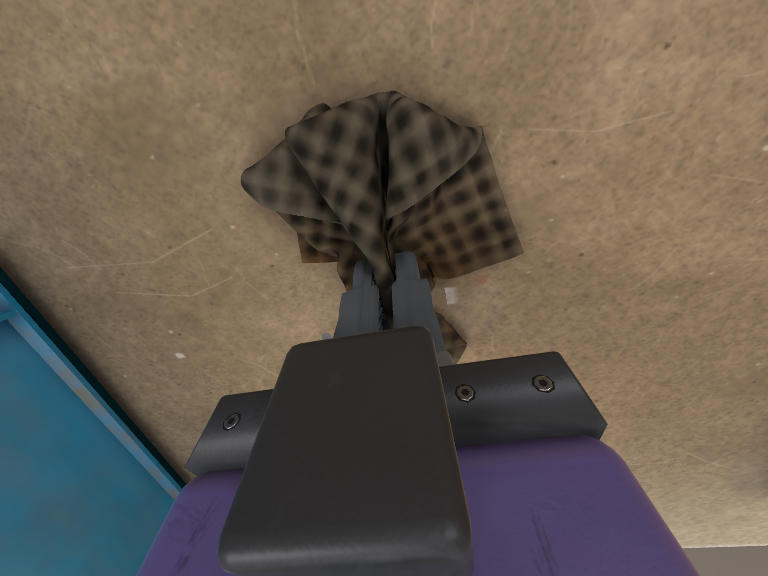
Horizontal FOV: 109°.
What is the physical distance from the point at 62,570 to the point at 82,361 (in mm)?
131

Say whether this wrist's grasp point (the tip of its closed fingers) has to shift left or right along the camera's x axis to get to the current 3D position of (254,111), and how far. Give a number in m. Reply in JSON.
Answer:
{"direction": "left", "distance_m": 0.064}

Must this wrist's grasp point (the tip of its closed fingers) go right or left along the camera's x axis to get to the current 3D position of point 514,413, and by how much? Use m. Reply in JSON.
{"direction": "right", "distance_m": 0.026}

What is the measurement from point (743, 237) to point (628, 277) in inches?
2.26

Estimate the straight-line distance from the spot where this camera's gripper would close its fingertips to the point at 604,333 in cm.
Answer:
14.8

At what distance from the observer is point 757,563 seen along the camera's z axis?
891 millimetres

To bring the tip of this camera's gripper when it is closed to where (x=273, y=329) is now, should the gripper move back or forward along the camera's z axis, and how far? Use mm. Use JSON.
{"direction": "forward", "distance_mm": 26}

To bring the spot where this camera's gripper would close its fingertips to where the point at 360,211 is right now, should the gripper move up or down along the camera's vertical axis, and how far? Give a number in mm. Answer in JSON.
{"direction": "up", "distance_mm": 26}

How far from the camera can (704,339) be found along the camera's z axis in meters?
0.178

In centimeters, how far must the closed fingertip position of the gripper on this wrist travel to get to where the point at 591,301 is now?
12.7

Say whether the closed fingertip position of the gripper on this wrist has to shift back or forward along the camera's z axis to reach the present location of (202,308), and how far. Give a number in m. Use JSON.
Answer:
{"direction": "forward", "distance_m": 0.021}

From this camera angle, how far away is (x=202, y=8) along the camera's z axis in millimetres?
114

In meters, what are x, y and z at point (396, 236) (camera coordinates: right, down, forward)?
(0.007, -0.027, 0.144)

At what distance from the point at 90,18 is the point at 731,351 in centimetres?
39.6

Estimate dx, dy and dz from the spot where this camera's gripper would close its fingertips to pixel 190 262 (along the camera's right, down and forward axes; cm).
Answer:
(-12.0, -0.8, 0.6)

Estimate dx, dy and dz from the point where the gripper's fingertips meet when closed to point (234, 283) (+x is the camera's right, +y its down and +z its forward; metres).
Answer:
(-0.096, 0.004, 0.012)

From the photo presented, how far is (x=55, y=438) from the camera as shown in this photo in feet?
0.598

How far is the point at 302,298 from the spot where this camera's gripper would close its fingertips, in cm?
5.8

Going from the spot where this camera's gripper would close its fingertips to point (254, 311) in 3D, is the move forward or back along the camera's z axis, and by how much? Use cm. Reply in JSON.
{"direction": "forward", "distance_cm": 2.0}

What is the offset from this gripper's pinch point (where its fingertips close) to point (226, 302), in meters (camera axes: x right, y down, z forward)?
(-0.105, 0.017, 0.018)
